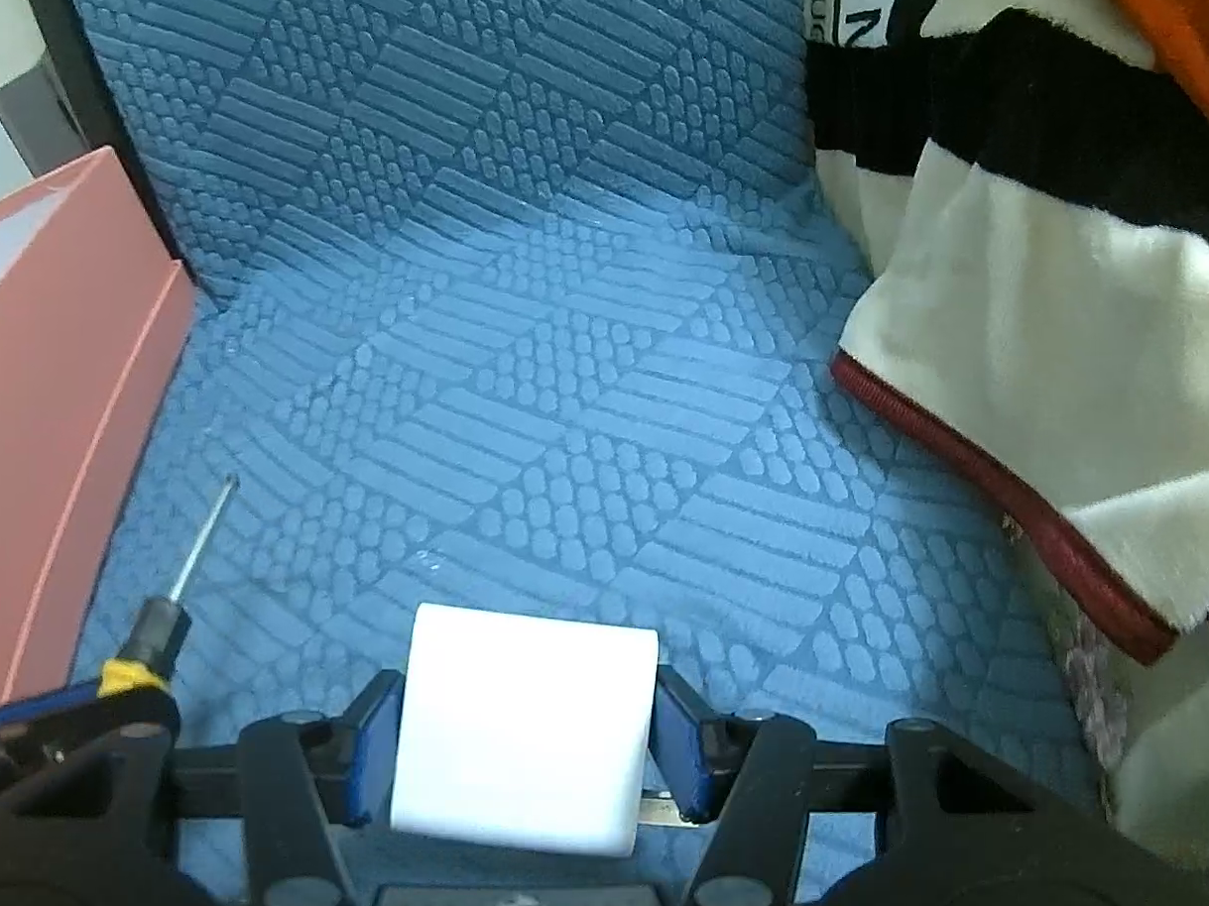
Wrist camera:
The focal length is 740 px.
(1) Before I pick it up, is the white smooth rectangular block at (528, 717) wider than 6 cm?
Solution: No.
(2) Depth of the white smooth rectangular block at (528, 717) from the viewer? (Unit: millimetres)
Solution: 129
